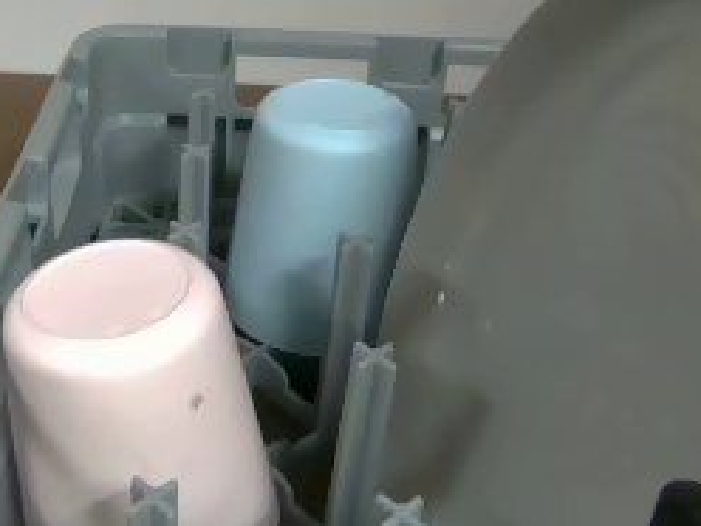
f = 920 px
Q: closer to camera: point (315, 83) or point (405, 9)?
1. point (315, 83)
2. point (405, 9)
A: 1
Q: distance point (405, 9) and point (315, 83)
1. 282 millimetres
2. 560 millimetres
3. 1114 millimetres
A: 1
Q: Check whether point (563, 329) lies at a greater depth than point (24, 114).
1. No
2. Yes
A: 1
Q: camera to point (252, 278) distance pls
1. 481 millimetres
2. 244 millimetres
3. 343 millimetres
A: 3
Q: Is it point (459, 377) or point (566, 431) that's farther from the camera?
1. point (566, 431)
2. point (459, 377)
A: 2
